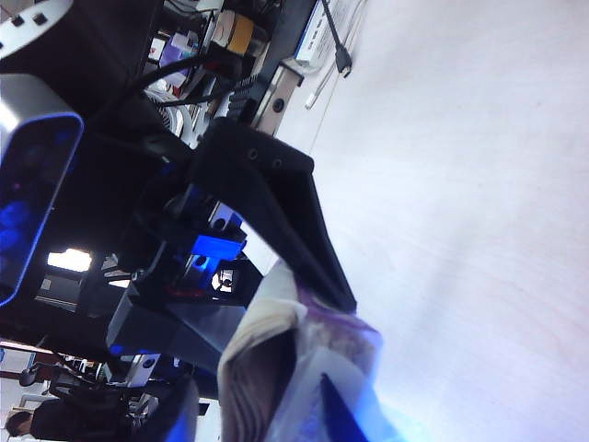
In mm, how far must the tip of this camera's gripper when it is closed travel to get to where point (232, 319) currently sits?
99

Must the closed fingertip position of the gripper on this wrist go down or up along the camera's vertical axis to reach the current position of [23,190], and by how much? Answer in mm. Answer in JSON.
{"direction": "up", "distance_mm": 46}

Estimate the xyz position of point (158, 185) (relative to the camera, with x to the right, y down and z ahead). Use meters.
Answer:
(-0.063, -0.015, 0.188)

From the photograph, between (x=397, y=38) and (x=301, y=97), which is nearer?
(x=397, y=38)

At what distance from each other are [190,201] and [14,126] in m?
0.08

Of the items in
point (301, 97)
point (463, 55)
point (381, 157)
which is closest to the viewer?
point (463, 55)

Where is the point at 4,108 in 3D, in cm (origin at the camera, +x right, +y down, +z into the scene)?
(-8.8, -3.3, 12.5)

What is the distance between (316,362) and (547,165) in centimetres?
22.0

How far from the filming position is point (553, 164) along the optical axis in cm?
24.6

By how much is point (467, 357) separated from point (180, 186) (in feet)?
0.65

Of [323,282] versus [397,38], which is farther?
[397,38]

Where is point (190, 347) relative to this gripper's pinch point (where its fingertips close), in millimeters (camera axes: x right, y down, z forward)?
(-35, 14, 72)

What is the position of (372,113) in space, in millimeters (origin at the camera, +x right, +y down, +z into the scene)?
(80, -117, 461)

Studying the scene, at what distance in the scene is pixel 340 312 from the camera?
11.8 centimetres

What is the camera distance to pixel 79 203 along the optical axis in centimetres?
18.6

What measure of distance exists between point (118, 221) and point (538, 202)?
0.756 ft

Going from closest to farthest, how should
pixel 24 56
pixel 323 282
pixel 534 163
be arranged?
pixel 323 282 → pixel 24 56 → pixel 534 163

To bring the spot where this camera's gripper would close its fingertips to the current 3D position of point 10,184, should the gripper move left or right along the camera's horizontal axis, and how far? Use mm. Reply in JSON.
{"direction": "left", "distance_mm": 80}

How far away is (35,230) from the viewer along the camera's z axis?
14.4 centimetres

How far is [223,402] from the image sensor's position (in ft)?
0.34

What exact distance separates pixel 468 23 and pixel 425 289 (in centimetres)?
23.0

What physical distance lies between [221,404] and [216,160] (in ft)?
0.30

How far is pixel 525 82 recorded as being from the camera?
28.3cm

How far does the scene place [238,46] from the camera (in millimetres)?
1069

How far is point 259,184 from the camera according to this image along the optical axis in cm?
15.7

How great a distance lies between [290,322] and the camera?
0.335 ft
